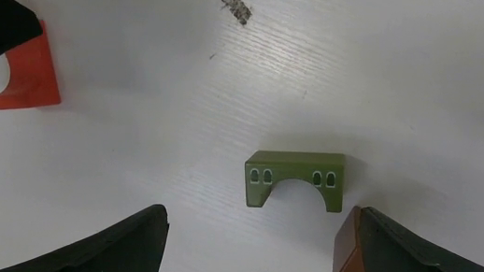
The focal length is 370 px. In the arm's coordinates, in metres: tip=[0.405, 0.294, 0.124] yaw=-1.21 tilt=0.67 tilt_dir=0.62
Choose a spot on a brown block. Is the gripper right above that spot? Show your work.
Brown block: pixel (347, 259)
Where the gripper would land: (291, 171)
Gap right in the image ≈ 0.035 m
Gap up in the image ≈ -0.041 m
Image right, in the arm's axes = (cos(yaw), sin(yaw)) = (cos(-1.21), sin(-1.21)) = (0.353, -0.936)
Image up, in the arm's axes = (-sin(yaw), cos(yaw)) = (0.936, 0.353)
Move = gap right · image right + gap up · image up = 0.035 · (0.353, -0.936) + (-0.041) · (0.936, 0.353) = (-0.026, -0.047) m
New position = tip + move = (0.405, 0.294) + (-0.026, -0.047) = (0.379, 0.247) m
Length of the move = √((-0.026)² + (-0.047)²) = 0.054 m
Lined up (within 0.02 m)? 0.054 ≥ 0.02, so no
